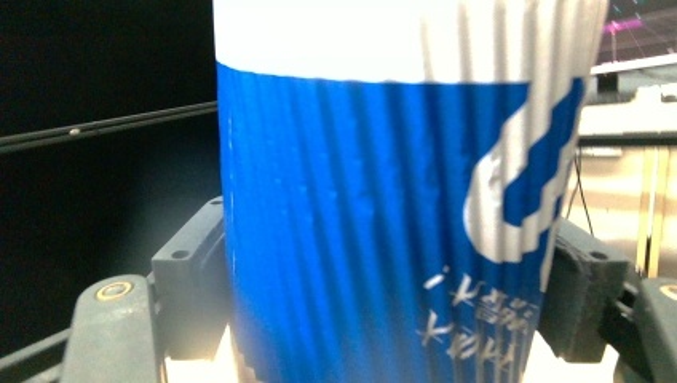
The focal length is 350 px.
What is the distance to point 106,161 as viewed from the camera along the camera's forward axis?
1.108 meters

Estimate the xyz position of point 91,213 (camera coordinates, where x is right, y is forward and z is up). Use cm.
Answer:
(-77.9, 109.1, -7.1)

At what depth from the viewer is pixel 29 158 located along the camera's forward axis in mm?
979

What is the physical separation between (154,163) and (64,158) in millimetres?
249

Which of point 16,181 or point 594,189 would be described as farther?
point 594,189

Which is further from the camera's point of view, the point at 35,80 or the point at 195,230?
the point at 35,80

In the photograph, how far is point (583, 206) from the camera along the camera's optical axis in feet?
4.651

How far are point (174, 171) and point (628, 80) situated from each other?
6.519 feet

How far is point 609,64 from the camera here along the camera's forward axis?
1476mm

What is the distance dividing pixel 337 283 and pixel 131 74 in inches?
52.79

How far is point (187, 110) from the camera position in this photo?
1273mm

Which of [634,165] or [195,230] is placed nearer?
[195,230]

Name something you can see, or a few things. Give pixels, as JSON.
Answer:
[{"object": "cup", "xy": [384, 198]}]

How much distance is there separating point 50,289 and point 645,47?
2.302 m

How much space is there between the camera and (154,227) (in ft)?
4.009

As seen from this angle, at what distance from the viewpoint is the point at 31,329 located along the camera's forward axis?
3.318ft

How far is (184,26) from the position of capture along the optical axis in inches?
48.54

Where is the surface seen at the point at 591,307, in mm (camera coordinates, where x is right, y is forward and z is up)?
(51, 70, -24)
